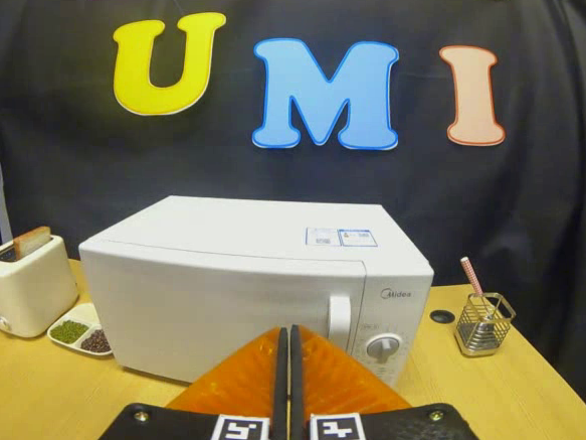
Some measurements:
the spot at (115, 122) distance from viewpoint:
0.733 m.
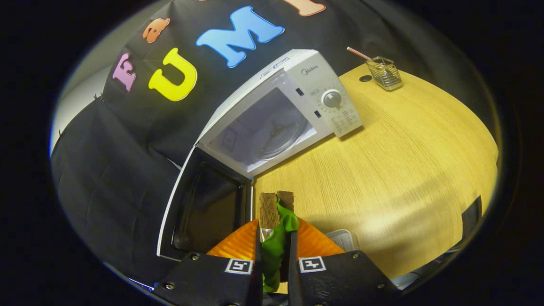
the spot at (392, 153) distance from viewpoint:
0.255 m.
